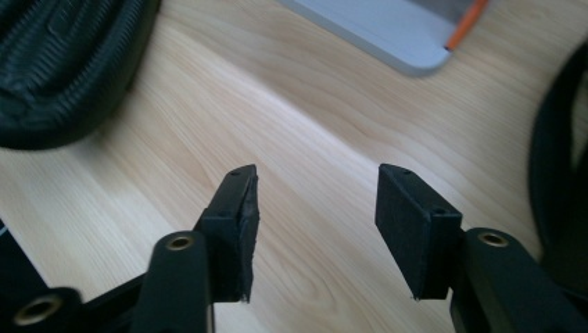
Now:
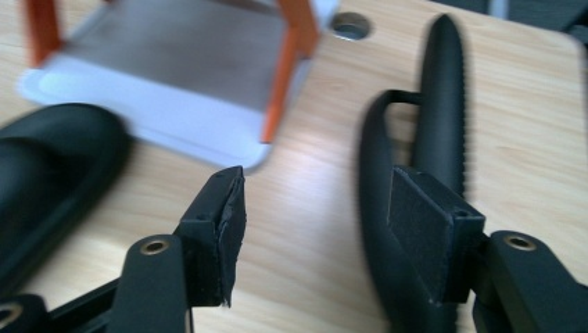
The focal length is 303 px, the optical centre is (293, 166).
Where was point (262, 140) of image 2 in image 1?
[447, 46]
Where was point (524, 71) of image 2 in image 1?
out of view
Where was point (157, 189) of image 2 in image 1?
[328, 69]
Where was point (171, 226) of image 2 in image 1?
[336, 103]
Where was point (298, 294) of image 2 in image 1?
[451, 196]
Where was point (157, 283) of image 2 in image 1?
on the gripper
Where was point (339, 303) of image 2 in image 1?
[492, 217]
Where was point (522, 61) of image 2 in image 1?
out of view
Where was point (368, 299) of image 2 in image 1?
[525, 223]
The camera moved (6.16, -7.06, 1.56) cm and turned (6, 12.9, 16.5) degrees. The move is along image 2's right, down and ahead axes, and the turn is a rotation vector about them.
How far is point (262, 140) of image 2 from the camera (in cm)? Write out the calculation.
In image 1: (447, 46)
Lens distortion: small
With the camera's turn undone = (447, 46) rotated by (-6, -12.9, -16.5) degrees = (335, 63)
Parallax in y = 63 - 140 = -77 px
Pixels from centre = 63 - 166 = -103 px
Depth = (focal length * move down - pixels from centre * move ahead) / parallax = (303 * (-7.06) - (-103) * 1.56) / (-77) = (-2139.18 - (-160.68)) / (-77) = -1978.5 / (-77) = 25.7 cm
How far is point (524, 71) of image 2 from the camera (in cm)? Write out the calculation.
In image 1: out of view, so can't triangulate
Estimated depth ~ 31.4 cm
